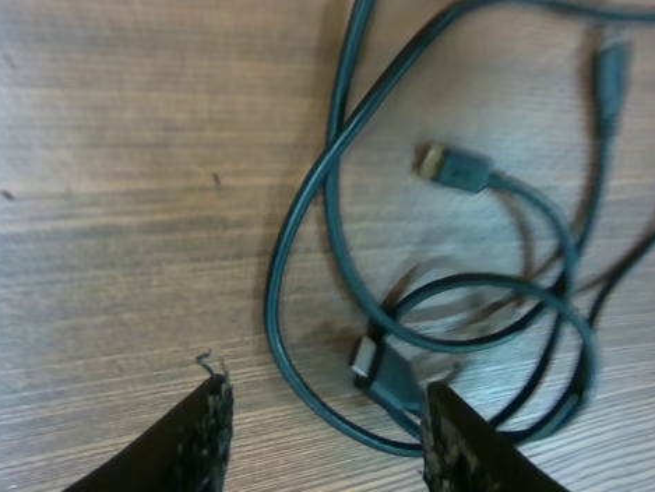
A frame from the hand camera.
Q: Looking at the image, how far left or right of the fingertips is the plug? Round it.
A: right by 5 cm
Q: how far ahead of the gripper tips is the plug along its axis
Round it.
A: 10 cm
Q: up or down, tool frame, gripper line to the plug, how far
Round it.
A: up by 2 cm
